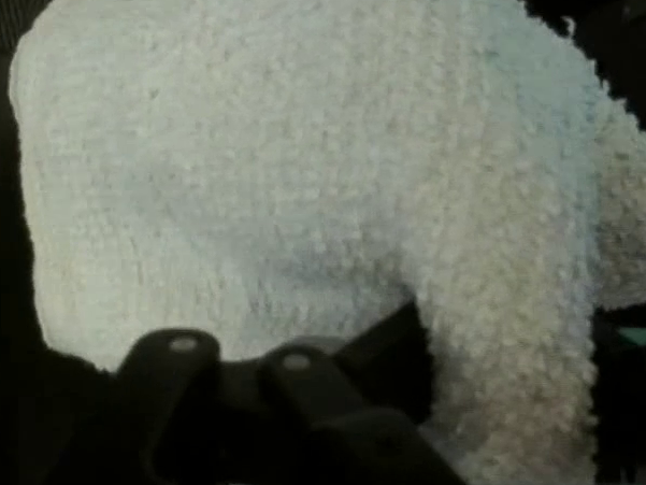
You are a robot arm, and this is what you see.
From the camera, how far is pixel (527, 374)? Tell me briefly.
The estimated depth of pixel (527, 374) from the camera is 12.9 cm.

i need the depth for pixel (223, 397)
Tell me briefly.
The camera is separated from pixel (223, 397) by 12.1 cm.

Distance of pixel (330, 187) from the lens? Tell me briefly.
The camera sees pixel (330, 187) at a depth of 13.6 cm.

